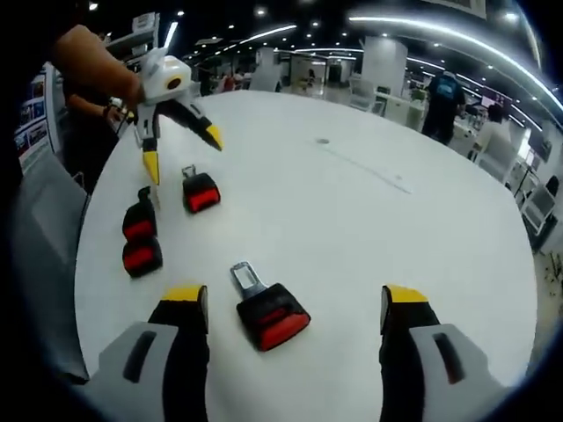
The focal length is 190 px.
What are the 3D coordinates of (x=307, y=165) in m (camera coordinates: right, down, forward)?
(0.043, -0.087, 0.364)

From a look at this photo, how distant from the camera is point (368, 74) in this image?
10.023 feet

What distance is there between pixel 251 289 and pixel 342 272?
0.324 feet

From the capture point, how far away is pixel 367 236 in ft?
0.742

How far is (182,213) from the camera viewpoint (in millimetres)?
259

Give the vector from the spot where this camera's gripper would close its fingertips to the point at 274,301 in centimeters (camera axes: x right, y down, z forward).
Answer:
(-1.4, 1.5, 1.4)

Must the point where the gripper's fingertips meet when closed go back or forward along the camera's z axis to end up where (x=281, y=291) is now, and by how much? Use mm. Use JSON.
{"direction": "forward", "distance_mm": 24}

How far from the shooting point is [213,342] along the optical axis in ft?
0.423

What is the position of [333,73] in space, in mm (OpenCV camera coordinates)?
(1290, -3662, 3929)

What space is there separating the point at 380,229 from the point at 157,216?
13.49 inches

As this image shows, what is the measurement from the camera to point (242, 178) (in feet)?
1.083

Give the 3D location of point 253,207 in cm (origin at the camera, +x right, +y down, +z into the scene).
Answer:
(-4.7, -0.2, 26.8)

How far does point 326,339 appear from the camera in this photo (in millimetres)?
135

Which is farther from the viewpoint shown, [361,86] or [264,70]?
[361,86]

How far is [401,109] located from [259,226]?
3172mm

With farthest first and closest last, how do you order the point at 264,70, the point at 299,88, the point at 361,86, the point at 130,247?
the point at 299,88 → the point at 361,86 → the point at 264,70 → the point at 130,247

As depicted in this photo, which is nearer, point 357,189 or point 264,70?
point 357,189

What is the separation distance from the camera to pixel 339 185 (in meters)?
0.315

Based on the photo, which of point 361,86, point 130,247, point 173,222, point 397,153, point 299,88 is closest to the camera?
point 130,247

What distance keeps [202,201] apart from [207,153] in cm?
22.8

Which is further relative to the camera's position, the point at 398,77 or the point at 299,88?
the point at 299,88

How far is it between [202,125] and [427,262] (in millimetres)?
382

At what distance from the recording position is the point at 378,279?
0.180 metres

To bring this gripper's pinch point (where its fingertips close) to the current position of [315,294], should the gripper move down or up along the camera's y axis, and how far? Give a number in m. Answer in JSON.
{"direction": "down", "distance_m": 0.024}

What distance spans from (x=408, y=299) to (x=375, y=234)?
0.178 metres

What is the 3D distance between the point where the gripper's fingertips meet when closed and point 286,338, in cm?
4.8

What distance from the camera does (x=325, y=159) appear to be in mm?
387
